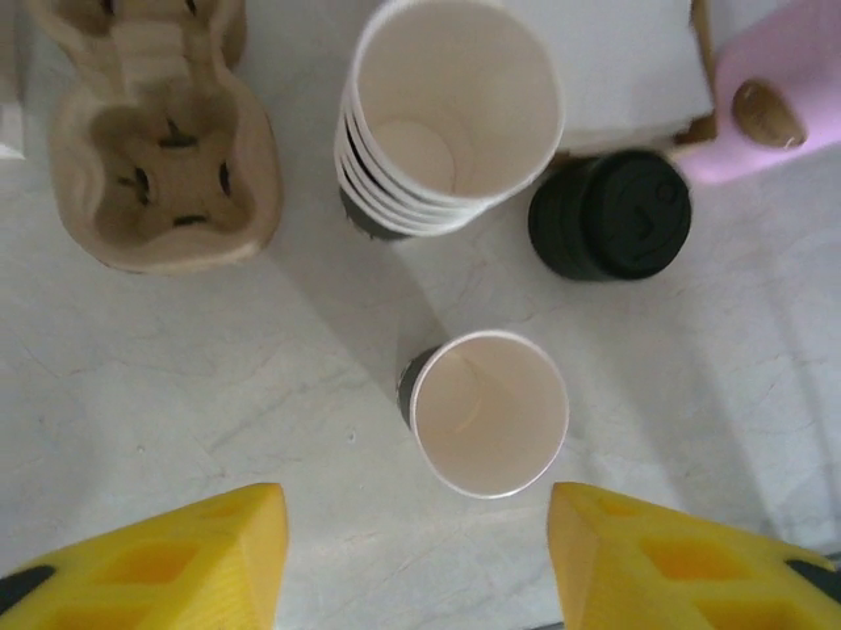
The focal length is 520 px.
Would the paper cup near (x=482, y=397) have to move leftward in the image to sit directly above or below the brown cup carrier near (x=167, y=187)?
yes
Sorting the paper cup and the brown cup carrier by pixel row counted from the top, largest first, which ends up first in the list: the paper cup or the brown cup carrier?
the paper cup
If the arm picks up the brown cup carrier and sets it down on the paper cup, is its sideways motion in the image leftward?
no
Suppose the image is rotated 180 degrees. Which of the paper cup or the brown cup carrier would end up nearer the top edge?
the paper cup
